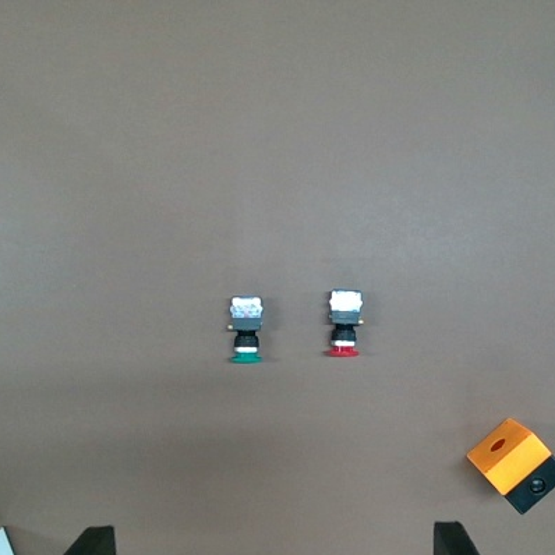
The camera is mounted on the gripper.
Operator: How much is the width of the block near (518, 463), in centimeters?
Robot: ~9.0 centimeters
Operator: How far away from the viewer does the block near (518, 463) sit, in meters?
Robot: ~0.592 meters
